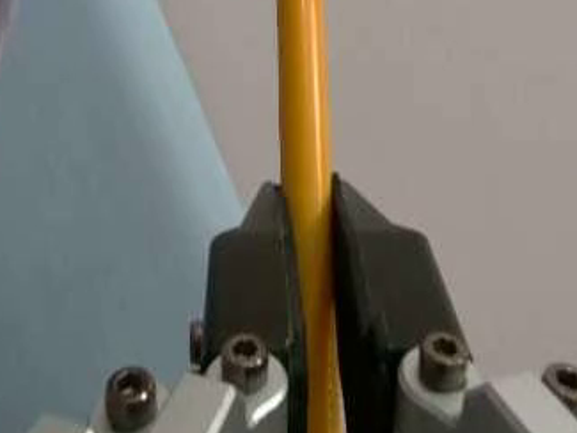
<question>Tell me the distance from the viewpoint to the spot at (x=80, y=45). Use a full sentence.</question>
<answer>The range from the camera to the spot at (x=80, y=45) is 511 millimeters.</answer>
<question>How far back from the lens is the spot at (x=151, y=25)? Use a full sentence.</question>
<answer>Along the camera's viewing axis, the spot at (x=151, y=25) is 544 millimeters out.</answer>
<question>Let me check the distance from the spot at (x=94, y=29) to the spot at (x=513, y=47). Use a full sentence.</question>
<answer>The actual distance between the spot at (x=94, y=29) and the spot at (x=513, y=47) is close to 424 millimeters.</answer>
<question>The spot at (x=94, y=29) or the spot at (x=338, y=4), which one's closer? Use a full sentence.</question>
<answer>The nearer to the camera, of the spot at (x=338, y=4) and the spot at (x=94, y=29), is the spot at (x=94, y=29).</answer>
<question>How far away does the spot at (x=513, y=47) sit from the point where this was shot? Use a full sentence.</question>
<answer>The depth of the spot at (x=513, y=47) is 620 millimeters.</answer>
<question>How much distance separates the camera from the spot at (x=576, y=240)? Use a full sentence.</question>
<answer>The estimated depth of the spot at (x=576, y=240) from the camera is 640 millimeters.</answer>
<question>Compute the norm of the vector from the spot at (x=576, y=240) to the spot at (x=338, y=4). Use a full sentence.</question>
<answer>The spot at (x=576, y=240) and the spot at (x=338, y=4) are 320 millimeters apart.</answer>
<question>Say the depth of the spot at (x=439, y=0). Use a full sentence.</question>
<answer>Measured from the camera, the spot at (x=439, y=0) is 616 millimeters away.</answer>
